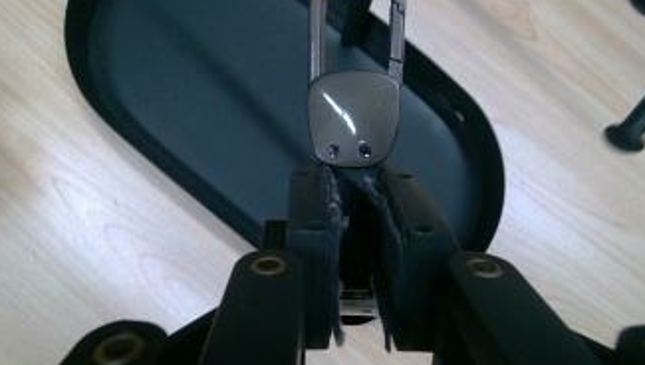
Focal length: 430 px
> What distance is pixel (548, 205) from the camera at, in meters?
Approximately 0.293 m.
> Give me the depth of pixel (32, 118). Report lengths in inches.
It's about 10.9 in away.
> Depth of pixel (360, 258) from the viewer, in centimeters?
About 9.7 cm.
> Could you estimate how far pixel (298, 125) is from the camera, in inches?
The depth is 11.2 in.
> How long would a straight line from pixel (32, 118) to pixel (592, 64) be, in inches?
About 15.0 in, straight-line.
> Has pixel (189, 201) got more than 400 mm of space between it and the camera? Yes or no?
No.
